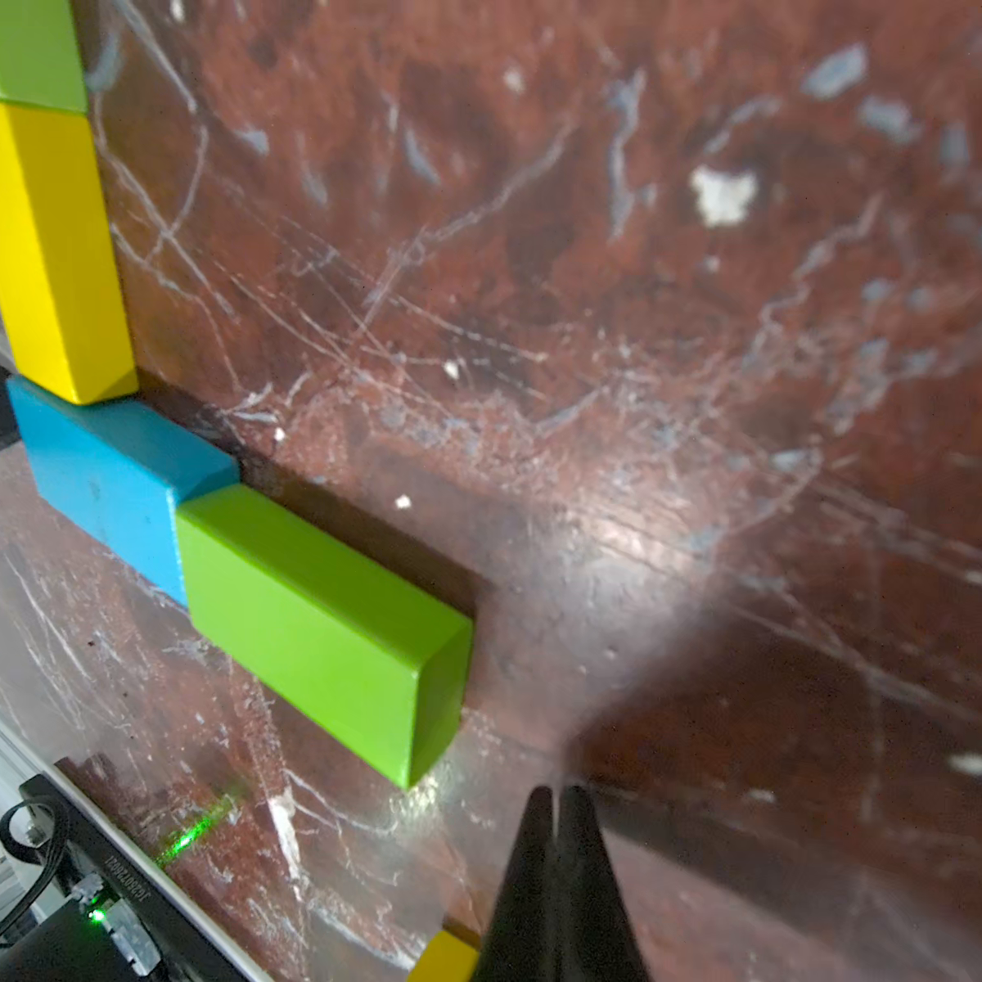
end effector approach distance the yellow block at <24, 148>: 4.5 centimetres
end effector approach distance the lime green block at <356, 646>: 0.7 centimetres
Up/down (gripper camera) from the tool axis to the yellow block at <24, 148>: up
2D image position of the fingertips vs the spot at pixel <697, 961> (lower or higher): higher
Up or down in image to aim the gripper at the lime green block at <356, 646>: up
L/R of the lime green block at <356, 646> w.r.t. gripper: left
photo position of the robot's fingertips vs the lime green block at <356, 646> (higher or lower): lower
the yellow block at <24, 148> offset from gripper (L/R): left: 9.2 centimetres
